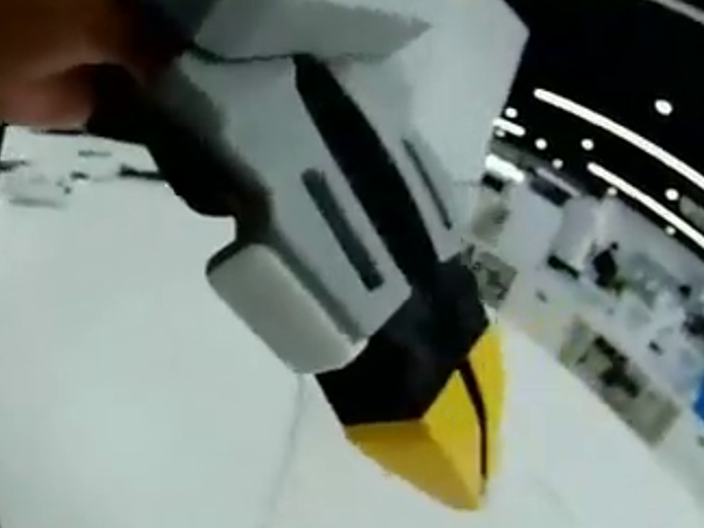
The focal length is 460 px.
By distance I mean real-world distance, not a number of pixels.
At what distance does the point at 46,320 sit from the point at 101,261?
0.18 meters

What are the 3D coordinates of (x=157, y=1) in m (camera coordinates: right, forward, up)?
(-0.031, 0.071, 0.052)

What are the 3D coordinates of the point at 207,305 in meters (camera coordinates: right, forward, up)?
(-0.189, 0.583, -0.053)

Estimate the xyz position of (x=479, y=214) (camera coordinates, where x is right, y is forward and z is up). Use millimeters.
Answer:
(719, 2518, 299)

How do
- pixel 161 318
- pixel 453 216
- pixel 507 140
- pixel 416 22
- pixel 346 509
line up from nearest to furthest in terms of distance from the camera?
pixel 416 22, pixel 453 216, pixel 346 509, pixel 161 318, pixel 507 140

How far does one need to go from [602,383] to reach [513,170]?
7.780 feet

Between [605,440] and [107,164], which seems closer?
[605,440]

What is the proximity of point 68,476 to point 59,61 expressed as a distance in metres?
0.29

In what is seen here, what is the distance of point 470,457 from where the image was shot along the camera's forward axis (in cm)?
11.5

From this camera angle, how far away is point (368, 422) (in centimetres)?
10.5

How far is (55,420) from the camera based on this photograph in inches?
11.63

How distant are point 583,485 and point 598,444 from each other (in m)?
0.22

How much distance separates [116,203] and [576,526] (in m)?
0.97

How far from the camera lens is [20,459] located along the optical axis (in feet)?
0.80

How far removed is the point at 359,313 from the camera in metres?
0.09

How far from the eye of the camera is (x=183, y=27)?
0.07 meters

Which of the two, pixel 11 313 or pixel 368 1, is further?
pixel 11 313

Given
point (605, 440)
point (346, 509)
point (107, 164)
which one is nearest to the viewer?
point (346, 509)

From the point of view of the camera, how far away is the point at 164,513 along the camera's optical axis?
0.879ft

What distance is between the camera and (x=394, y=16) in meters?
0.09

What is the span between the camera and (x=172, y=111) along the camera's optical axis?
0.260 ft

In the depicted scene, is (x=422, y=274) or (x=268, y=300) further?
(x=422, y=274)

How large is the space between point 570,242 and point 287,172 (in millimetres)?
3720
